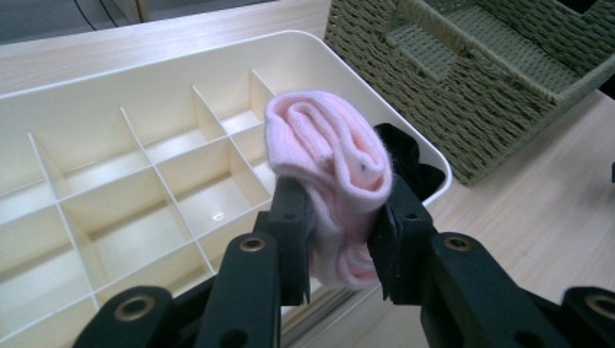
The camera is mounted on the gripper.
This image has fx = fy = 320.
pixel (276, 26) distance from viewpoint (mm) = 423
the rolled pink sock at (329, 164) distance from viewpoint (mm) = 88
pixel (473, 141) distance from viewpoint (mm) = 299
